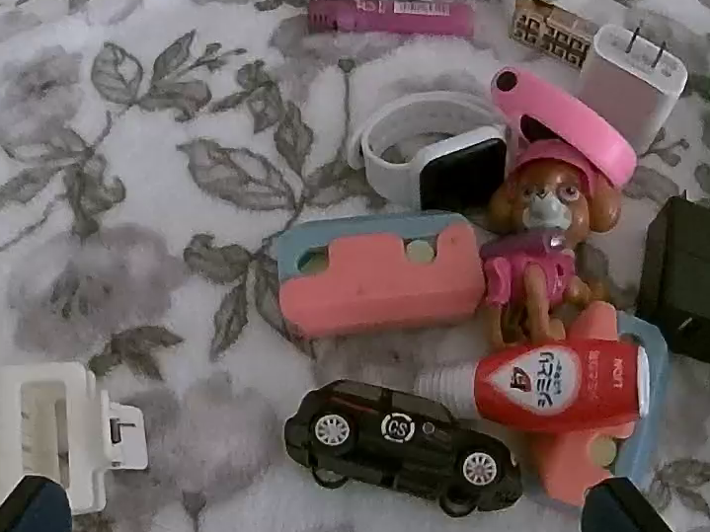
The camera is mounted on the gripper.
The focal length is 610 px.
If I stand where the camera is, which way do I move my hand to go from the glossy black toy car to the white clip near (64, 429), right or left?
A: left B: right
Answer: A
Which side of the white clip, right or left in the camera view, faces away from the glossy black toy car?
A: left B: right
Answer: A
